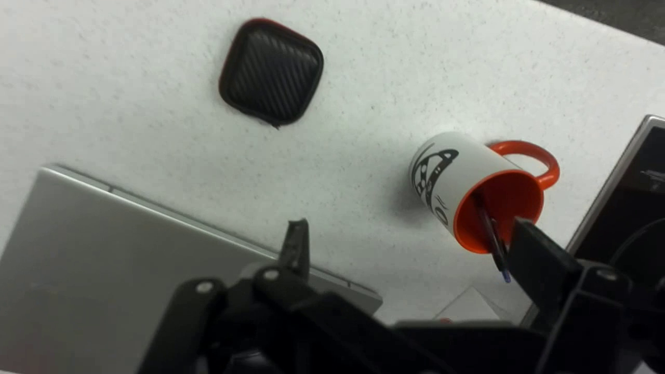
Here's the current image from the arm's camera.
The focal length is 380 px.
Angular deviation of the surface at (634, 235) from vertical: 90 degrees
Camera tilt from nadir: 28 degrees
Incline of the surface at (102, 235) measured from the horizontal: 2 degrees
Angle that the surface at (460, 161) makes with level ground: 89 degrees
